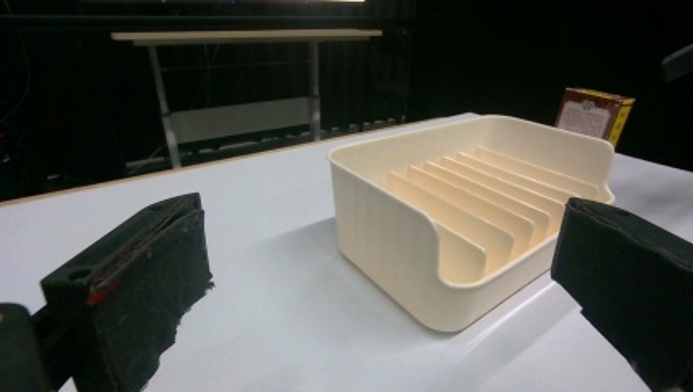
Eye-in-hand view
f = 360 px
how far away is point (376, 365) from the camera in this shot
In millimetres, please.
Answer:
216
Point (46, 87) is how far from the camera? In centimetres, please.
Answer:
131.2
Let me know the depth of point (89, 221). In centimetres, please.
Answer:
35.4
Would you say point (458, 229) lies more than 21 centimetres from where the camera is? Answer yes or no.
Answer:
Yes.
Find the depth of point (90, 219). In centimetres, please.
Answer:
35.8
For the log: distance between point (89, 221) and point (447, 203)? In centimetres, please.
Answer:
34.6
